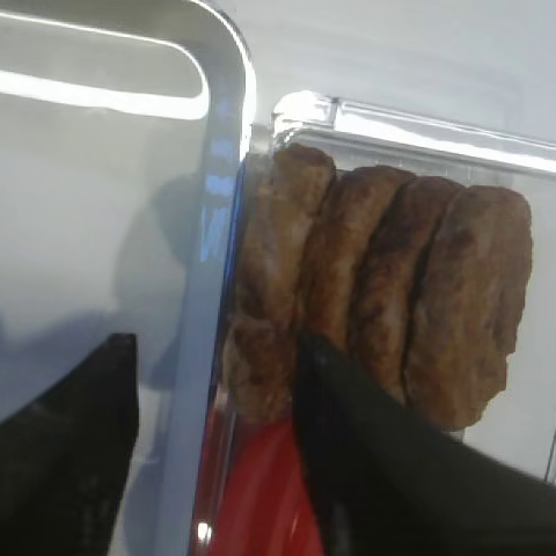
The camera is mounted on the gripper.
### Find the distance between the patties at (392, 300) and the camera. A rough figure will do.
I'd say 176 millimeters.

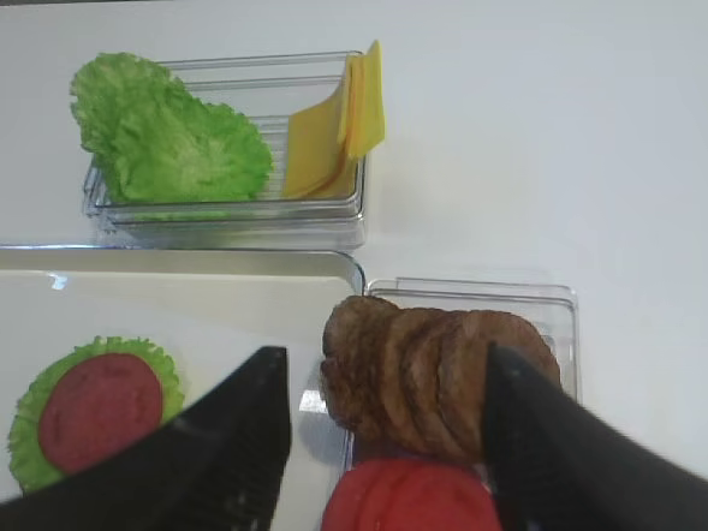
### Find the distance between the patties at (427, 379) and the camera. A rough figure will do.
I'd say 342 millimeters.

